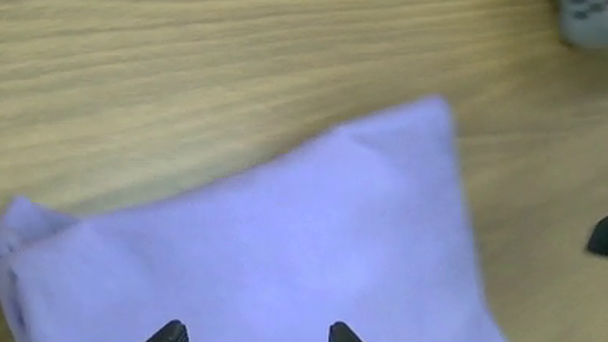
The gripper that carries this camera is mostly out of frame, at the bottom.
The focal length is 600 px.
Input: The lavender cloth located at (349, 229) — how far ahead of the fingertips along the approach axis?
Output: Looking down the gripper's axis, the fingertips are behind the lavender cloth by 12 cm.
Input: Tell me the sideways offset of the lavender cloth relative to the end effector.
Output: The lateral move that lines the hand up with the lavender cloth is 4 cm to the right.
